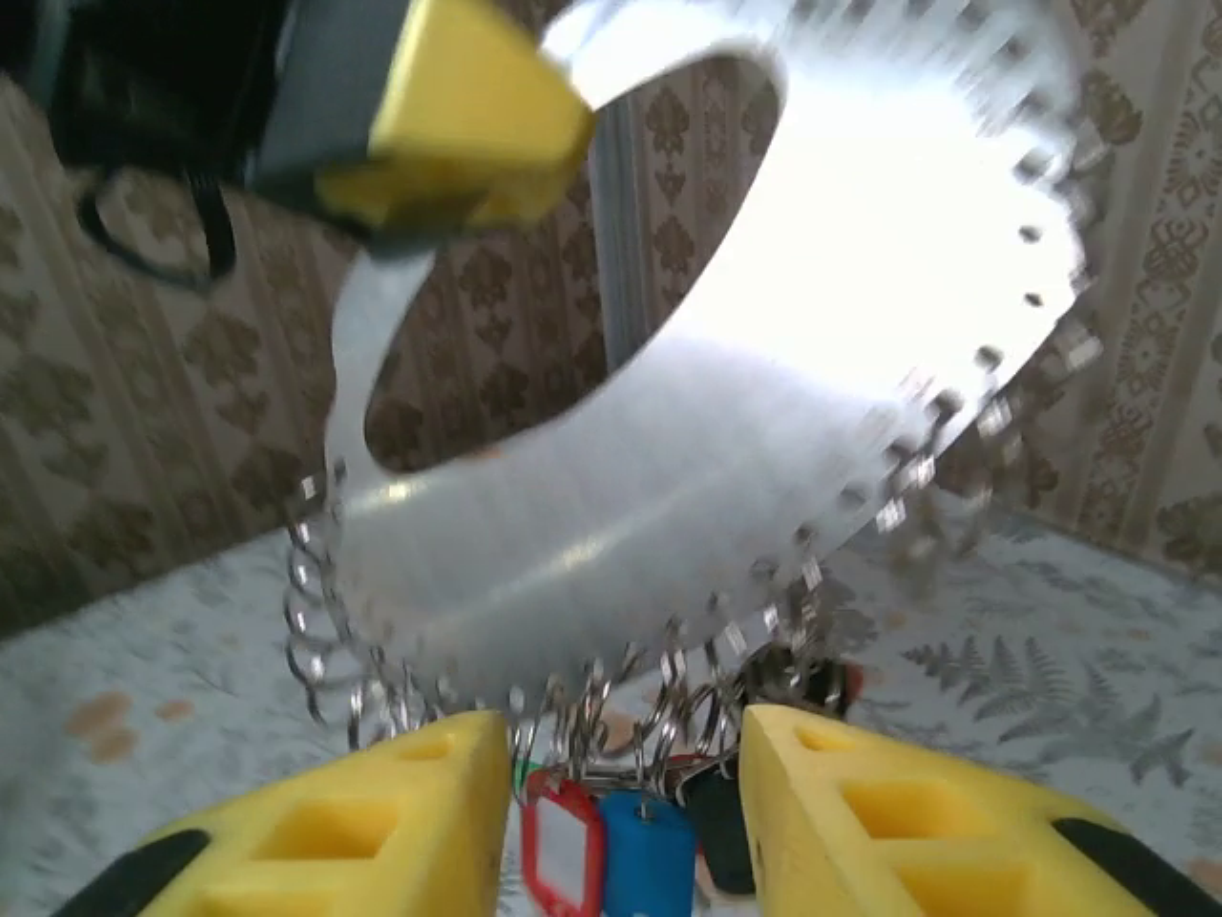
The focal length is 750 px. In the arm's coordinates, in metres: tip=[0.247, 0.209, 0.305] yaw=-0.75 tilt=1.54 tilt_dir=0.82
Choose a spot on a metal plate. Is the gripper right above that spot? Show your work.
Metal plate: at (902, 253)
Spot straight below the gripper: below the image
Error right in the image ~ 0.048 m
Error up in the image ~ 0.049 m
Image right, in the arm's axes = (cos(yaw), sin(yaw)) = (cos(-0.75), sin(-0.75)) = (0.732, -0.682)
Image up, in the arm's axes = (-sin(yaw), cos(yaw)) = (0.682, 0.732)
Move = error right * image right + error up * image up = 0.048 * (0.732, -0.682) + 0.049 * (0.682, 0.732) = (0.069, 0.003) m
Goal = tip + move = (0.247, 0.209) + (0.069, 0.003) = (0.316, 0.212) m
Distance to move = sqrt(0.069**2 + 0.003**2) = 0.069 m
Lined up (within 0.02 m)? 0.069 >= 0.02, so no
